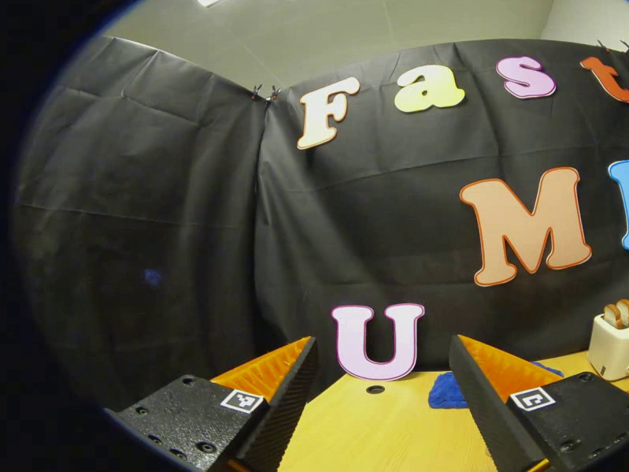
Q1. How much deeper does the point at (482, 334) sit in the image than the point at (560, 183)?
a) 25.1 cm
b) 5.5 cm
c) 9.1 cm
d) 15.1 cm
A1. d

Q2. Depth-wise, the point at (349, 375) or the point at (555, 310): which comes first?
a) the point at (349, 375)
b) the point at (555, 310)
A2. b

Q3. How distant is the point at (482, 334) from the point at (349, 375)?
a) 20.7 cm
b) 9.8 cm
c) 43.5 cm
A3. c

Q4. Distance from the point at (480, 266) to the point at (581, 135)?
a) 33.6 cm
b) 52.2 cm
c) 21.6 cm
A4. b

Q5. the point at (407, 328) or the point at (480, 266) nearer to camera
a) the point at (407, 328)
b) the point at (480, 266)
A5. b

Q6. Between the point at (555, 310) and the point at (560, 183), how far is it?
a) 38.4 cm
b) 72.5 cm
c) 137.0 cm
A6. a

